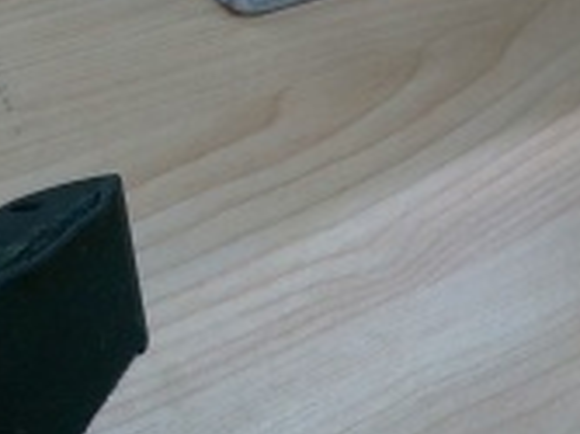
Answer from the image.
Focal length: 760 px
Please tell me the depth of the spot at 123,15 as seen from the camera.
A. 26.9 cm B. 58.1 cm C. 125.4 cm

A

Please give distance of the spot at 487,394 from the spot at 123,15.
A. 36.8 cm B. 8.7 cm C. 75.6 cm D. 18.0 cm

D

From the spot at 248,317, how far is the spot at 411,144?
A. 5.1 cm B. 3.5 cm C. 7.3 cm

C

